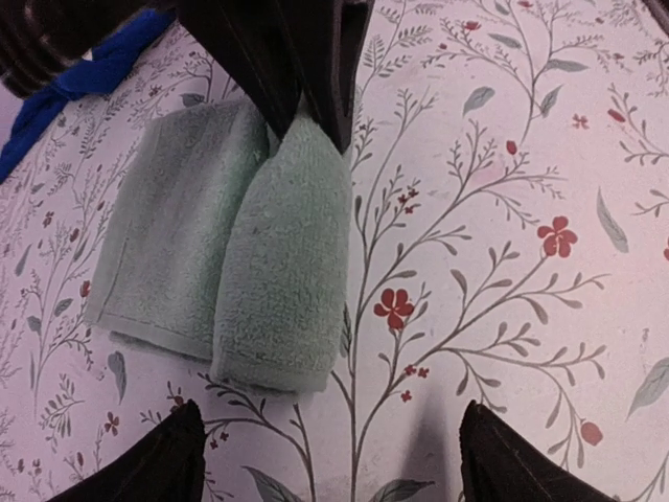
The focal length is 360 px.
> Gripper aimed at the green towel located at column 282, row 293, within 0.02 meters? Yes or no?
No.
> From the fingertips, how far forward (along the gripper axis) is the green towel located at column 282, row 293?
2.4 centimeters from the fingertips.
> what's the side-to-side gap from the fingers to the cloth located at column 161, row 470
About 4.0 centimeters left.
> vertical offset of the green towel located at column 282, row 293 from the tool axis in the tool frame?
It's 3.1 centimeters up in the gripper's frame.
